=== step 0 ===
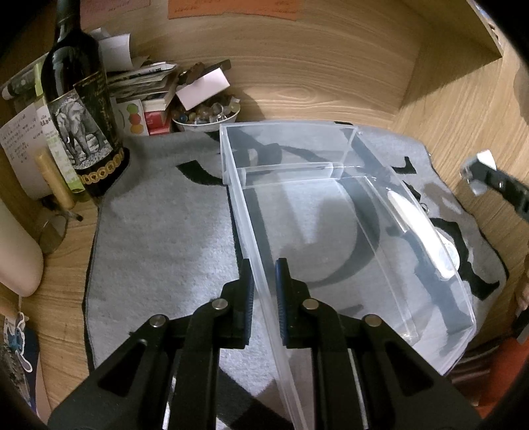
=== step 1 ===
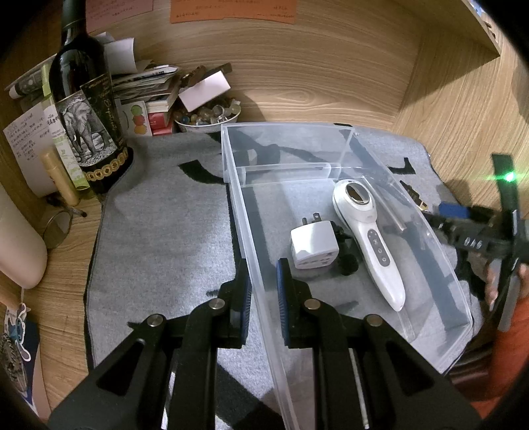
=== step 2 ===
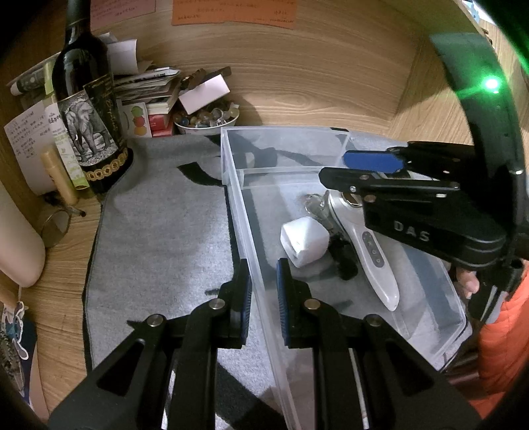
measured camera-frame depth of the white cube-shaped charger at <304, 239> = 162 mm
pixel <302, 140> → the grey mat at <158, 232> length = 185 mm
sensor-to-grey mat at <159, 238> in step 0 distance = 179 mm
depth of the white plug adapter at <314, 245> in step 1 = 155 mm
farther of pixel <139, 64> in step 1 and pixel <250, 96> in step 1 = pixel <250, 96> in step 1
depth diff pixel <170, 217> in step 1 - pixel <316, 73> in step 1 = -114 mm
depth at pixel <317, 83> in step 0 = 324 mm
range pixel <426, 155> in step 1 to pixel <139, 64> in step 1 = 574 mm
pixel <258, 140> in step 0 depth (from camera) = 197 mm
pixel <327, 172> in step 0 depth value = 253 mm
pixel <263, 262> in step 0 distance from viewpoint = 179 mm
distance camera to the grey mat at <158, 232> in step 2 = 191 mm
